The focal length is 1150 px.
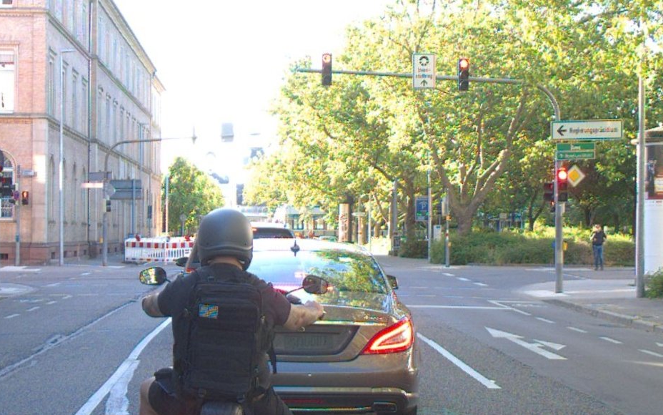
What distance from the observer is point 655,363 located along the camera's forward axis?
14.5m

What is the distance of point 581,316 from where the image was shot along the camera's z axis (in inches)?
890

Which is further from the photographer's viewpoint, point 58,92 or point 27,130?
point 58,92

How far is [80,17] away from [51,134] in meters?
9.73

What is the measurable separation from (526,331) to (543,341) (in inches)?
75.3

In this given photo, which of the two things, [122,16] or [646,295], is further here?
[122,16]

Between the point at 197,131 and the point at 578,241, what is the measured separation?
18.0m

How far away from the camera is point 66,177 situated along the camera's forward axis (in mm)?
53245

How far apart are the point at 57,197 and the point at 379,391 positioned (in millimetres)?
44492

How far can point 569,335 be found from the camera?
18.1 meters

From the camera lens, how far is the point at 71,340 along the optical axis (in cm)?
1631

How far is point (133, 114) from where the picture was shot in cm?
7816

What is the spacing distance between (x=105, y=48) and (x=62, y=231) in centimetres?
1876

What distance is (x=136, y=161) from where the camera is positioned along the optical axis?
7801 centimetres

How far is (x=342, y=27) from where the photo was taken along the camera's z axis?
7495 cm

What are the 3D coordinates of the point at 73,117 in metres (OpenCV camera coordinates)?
(-12.58, -4.17, 55.87)

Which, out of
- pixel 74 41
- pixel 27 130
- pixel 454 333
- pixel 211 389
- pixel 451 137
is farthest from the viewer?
pixel 451 137

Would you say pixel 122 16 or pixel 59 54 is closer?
pixel 59 54

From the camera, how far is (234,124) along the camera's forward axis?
170 ft

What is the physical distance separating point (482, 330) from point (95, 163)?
4416 cm

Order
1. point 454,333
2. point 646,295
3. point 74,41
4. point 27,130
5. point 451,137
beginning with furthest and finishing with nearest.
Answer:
point 451,137
point 74,41
point 27,130
point 646,295
point 454,333

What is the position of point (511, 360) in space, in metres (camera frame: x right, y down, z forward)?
(2.22, 1.79, 14.26)

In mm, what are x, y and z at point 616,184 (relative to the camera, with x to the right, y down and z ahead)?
(15495, -1201, 63481)
